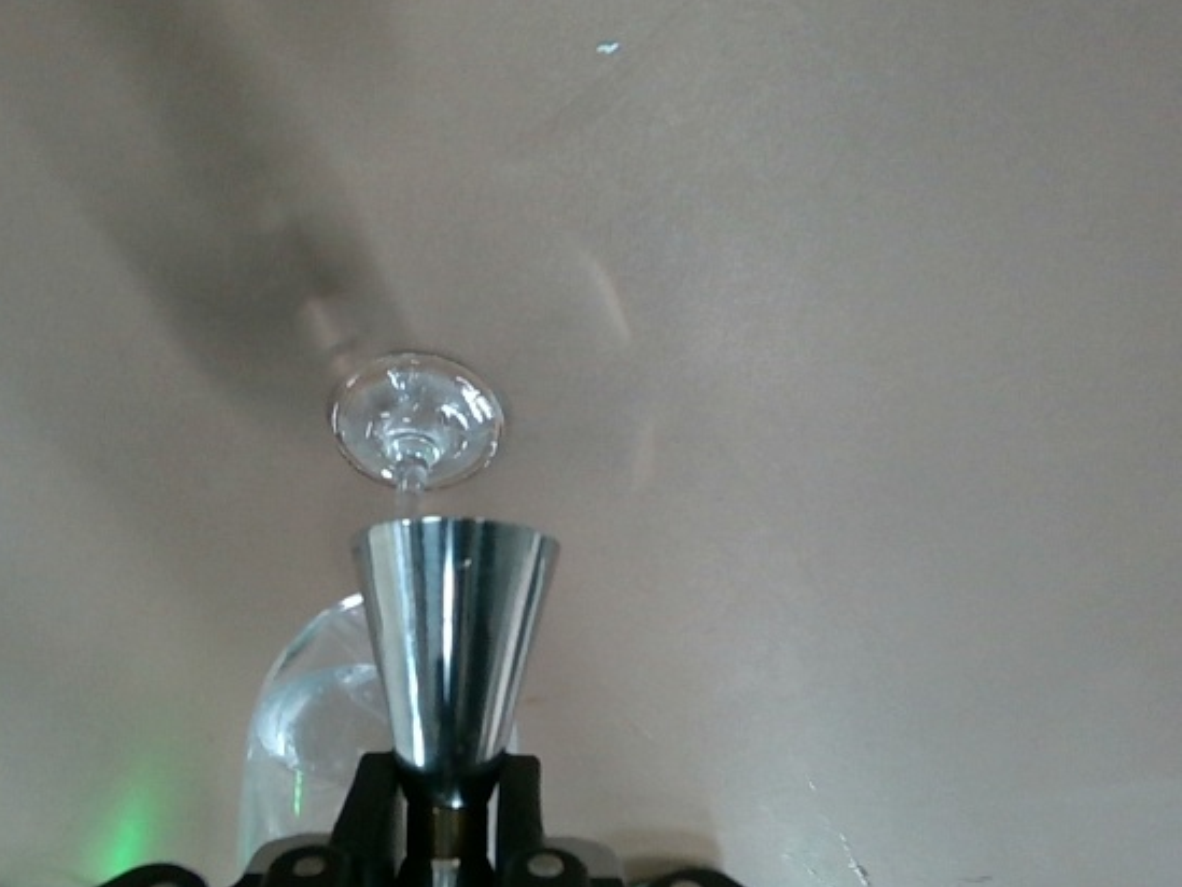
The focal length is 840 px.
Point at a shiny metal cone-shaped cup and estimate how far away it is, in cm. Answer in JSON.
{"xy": [453, 586], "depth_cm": 14.8}
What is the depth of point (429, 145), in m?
0.26
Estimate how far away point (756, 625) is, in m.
0.44
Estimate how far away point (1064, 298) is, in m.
0.30
